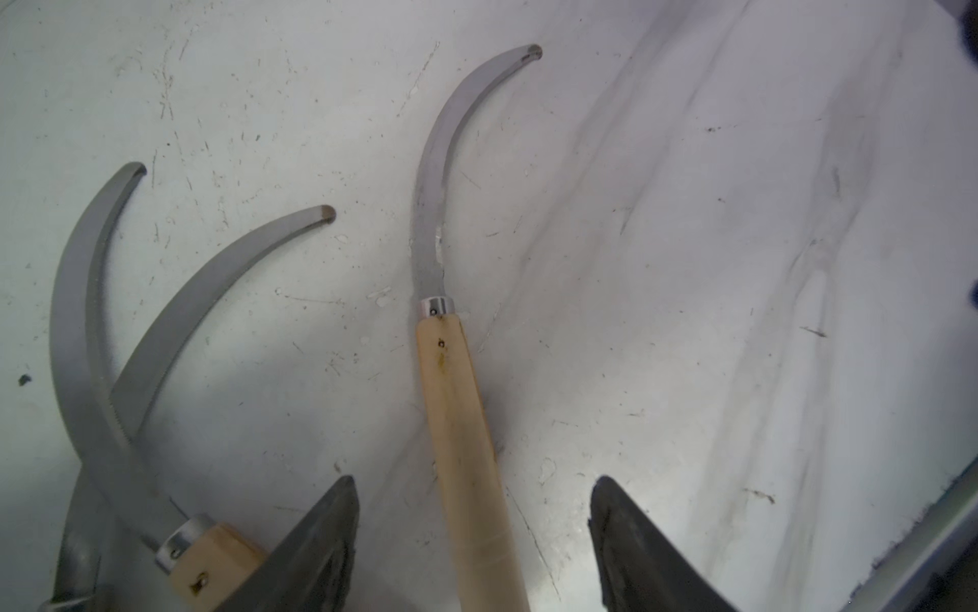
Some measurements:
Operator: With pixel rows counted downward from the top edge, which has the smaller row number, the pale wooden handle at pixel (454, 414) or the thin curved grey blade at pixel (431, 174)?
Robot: the thin curved grey blade
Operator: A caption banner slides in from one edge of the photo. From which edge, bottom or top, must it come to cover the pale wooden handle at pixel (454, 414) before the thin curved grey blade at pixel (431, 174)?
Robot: bottom
